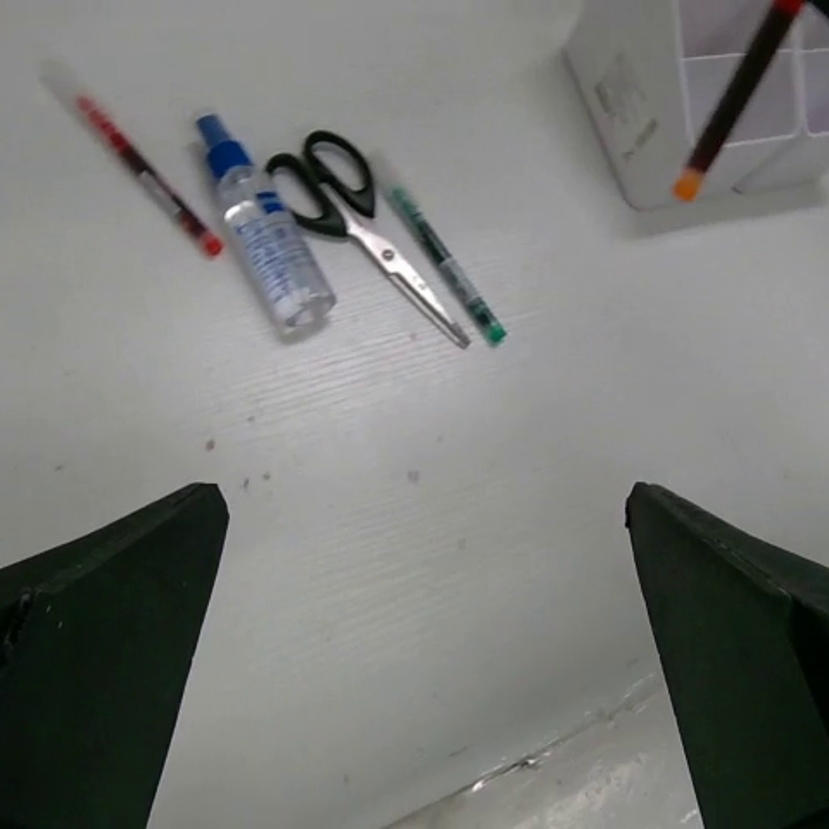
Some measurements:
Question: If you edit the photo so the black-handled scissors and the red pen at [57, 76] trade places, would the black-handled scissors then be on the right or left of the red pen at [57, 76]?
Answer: Left

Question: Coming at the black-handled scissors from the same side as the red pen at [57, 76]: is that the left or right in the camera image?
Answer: Left

